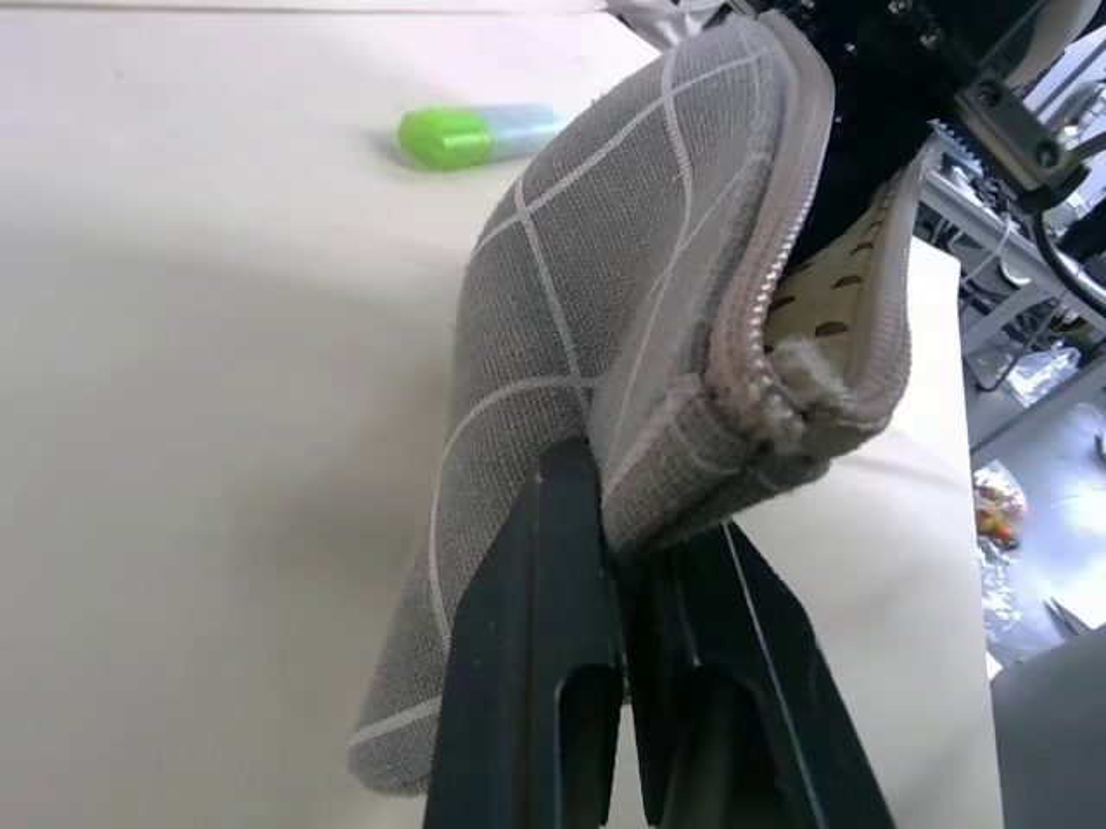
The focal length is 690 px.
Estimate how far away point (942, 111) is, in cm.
14.3
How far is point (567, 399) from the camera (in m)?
0.11
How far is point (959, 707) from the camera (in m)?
0.24
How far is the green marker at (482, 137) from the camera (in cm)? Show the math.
True size ≈ 2.8 cm
Edge pixels: (481, 105), (483, 164)
Apparent size = √((483 - 481)² + (164 - 105)²) = 59 px
Distance from the camera = focal length × true size / apparent size = 690 × 2.8 / 59 = 32.7 cm
